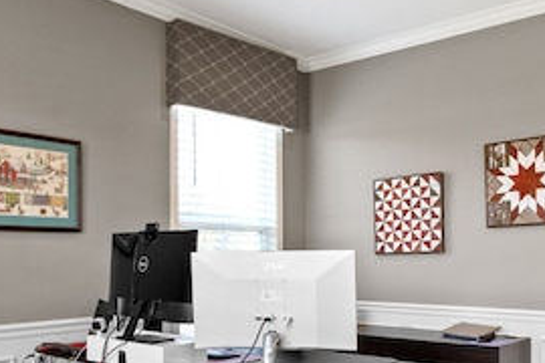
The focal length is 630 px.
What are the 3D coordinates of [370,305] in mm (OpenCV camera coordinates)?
(705, 890, 4341)

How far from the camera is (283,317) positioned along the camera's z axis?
95.2 inches

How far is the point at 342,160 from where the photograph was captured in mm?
4678

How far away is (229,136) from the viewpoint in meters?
4.41

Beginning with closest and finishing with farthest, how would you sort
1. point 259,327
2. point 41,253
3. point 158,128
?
point 259,327, point 41,253, point 158,128

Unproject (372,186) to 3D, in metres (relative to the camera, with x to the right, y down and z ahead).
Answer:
(0.73, 0.05, 4.46)

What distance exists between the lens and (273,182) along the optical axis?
470 cm

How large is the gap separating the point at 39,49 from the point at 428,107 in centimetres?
237

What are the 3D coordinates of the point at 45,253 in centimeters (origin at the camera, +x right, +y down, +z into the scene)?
(-117, 39, 335)

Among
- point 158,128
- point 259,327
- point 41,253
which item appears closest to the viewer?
point 259,327

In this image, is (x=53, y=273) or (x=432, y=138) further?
(x=432, y=138)

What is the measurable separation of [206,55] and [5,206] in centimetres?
158

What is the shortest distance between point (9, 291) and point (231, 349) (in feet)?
3.84

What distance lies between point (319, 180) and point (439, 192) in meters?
1.05

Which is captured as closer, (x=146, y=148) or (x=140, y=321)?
(x=140, y=321)

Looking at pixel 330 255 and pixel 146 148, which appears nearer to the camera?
pixel 330 255

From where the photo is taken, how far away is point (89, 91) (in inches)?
143

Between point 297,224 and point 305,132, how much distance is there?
2.38 ft

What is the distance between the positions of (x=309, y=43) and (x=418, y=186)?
1295mm

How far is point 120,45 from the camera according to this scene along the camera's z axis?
3811mm

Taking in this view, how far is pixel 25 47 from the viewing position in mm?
3405

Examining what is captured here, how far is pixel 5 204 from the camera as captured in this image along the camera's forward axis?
3.22 meters

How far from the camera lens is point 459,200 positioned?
157 inches
